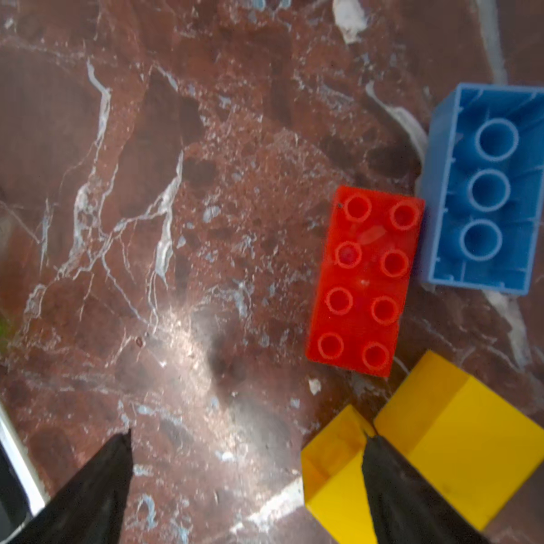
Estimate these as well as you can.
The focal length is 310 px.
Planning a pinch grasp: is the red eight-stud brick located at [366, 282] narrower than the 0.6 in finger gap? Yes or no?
no

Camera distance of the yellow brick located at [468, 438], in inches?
Depth: 3.9 in.

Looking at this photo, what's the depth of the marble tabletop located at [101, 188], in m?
Approximately 0.148 m.

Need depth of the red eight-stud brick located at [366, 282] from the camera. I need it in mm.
Approximately 114 mm.

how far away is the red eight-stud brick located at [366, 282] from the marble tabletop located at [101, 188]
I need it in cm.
About 12.6 cm.

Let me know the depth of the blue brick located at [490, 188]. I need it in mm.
Roughly 108 mm from the viewpoint.

